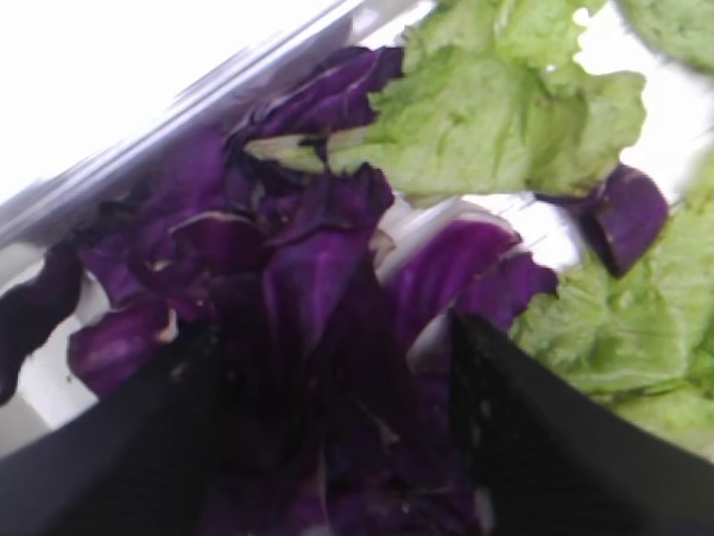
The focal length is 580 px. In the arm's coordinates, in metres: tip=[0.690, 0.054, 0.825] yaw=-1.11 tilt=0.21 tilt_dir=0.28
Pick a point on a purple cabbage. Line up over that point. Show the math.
Purple cabbage: pixel (311, 252)
Going straight down, the gripper lands at: (339, 357)
Offset right in the image: about -0.005 m
Offset up in the image: about 0.023 m
Image right, in the arm's axes = (cos(yaw), sin(yaw)) = (cos(-1.11), sin(-1.11)) = (0.445, -0.896)
Image up, in the arm's axes = (-sin(yaw), cos(yaw)) = (0.896, 0.445)
Move = offset right * image right + offset up * image up = -0.005 * (0.445, -0.896) + 0.023 * (0.896, 0.445) = (0.018, 0.015) m
Target = tip + move = (0.690, 0.054) + (0.018, 0.015) = (0.708, 0.069) m
Length of the move = sqrt(0.018^2 + 0.015^2) = 0.023 m
Lined up before the move (within 0.02 m)? 0.023 >= 0.02, so no
